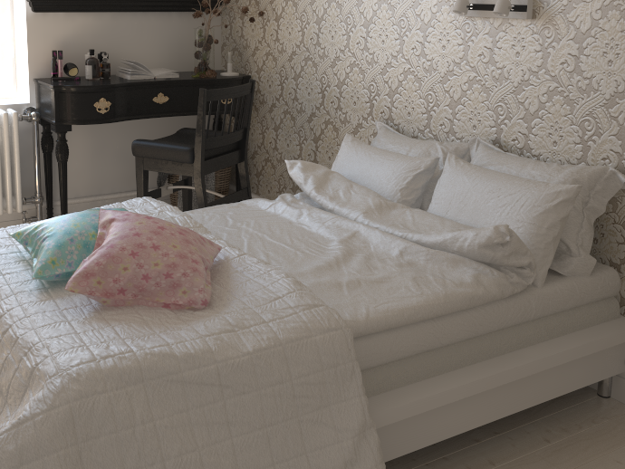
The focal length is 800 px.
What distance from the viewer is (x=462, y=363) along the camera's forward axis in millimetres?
2256

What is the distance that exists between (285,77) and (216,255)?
194cm

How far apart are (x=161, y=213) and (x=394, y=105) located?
123 centimetres

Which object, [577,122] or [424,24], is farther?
[424,24]

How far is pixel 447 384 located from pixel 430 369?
56mm

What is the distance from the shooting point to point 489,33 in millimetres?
2882

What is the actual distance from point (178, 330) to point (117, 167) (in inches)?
107

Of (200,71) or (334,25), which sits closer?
(334,25)

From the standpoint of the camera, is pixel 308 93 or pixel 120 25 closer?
pixel 308 93

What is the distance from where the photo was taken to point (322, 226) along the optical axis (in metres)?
2.71

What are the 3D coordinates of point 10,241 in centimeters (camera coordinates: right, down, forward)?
(-94, 2, 247)

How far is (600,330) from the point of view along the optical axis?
252 centimetres

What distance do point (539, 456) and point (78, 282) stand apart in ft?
4.50

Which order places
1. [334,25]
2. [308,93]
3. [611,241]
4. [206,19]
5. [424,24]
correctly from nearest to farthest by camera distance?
[611,241], [424,24], [334,25], [308,93], [206,19]

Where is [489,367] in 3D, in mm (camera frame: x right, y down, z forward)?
(480, 356, 2269)

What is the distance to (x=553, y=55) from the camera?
8.76 feet

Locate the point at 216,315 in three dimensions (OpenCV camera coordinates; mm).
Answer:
(-231, 191, 1933)

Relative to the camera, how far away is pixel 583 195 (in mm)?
2551

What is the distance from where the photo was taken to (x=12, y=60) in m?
4.16

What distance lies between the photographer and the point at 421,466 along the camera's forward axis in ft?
7.58

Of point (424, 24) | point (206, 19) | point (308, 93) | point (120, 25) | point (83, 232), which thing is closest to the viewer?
point (83, 232)

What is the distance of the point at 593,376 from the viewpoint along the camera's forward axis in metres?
2.57

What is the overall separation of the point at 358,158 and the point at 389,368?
1191mm
